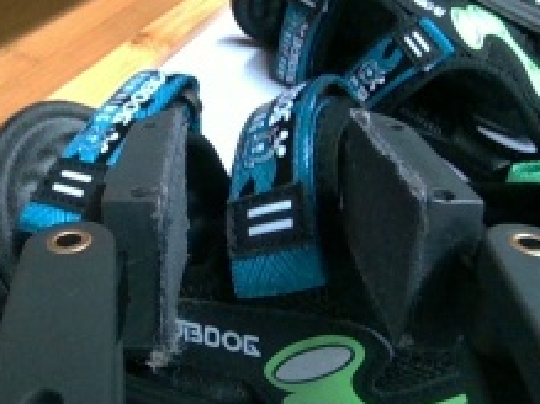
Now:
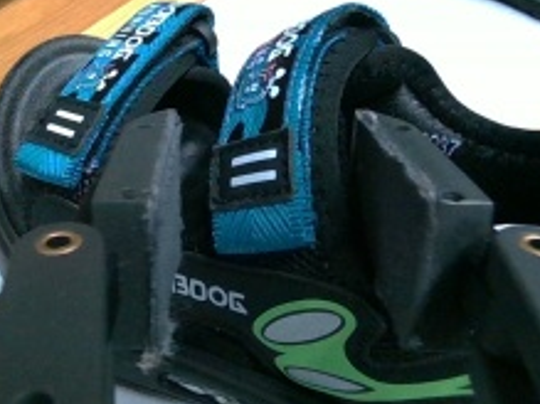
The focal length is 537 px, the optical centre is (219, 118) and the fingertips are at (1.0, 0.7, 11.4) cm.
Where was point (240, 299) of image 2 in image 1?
[254, 342]
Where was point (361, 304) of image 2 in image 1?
[370, 334]
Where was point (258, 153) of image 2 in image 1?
[273, 205]
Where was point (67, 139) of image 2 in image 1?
[76, 198]
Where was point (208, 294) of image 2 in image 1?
[222, 340]
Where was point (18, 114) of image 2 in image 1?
[4, 177]
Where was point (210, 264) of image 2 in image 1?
[226, 310]
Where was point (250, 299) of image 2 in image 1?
[263, 341]
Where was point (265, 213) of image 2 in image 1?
[283, 257]
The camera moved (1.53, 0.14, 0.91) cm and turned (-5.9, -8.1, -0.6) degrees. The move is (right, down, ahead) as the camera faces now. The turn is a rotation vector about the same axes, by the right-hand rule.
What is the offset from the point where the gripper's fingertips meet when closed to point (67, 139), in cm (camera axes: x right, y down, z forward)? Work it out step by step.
In image 1: (76, 198)
Lens distortion: small
Corrected for the turn = (76, 198) rotated by (5.9, 8.1, 0.6) degrees = (155, 140)
Disparity in x = 155 − 67 = 88 px
Pixels from centre = 155 − 219 = -64 px
Depth = (focal length × move right − pixels from centre × move ahead) / disparity = (537 × 1.53 − (-64) × 0.91) / 88 = (821.61 − (-58.24)) / 88 = 879.85 / 88 = 10.0 cm
Right of the camera = (x − centre x) × depth / focal length = (67 − 219) × 10.0 / 537 = -2.8 cm
Down from the camera = (y − centre y) × depth / focal length = (139 − 118) × 10.0 / 537 = 0.4 cm
From the fingertips = (right, down, depth) − fingertips = (-2.8, 0.4, 10.0) − (1.0, 0.7, 11.4) = (-3.8, -0.3, -1.4) cm
Between the fingers? maybe
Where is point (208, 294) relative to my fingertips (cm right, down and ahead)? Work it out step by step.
In image 1: (222, 340)
Lens distortion: small
Corrected for the turn = (222, 340) rotated by (5.9, 8.1, 0.6) degrees = (295, 280)
Disparity in x = 295 − 208 = 87 px
Pixels from centre = 295 − 219 = 76 px
Depth = (focal length × move right − pixels from centre × move ahead) / disparity = (537 × 1.53 − 76 × 0.91) / 87 = (821.61 − 69.16) / 87 = 752.45 / 87 = 8.6 cm
Right of the camera = (x − centre x) × depth / focal length = (208 − 219) × 8.6 / 537 = -0.2 cm
Down from the camera = (y − centre y) × depth / focal length = (294 − 118) × 8.6 / 537 = 2.8 cm
From the fingertips = (right, down, depth) − fingertips = (-0.2, 2.8, 8.6) − (1.0, 0.7, 11.4) = (-1.2, 2.1, -2.8) cm
Between the fingers? maybe
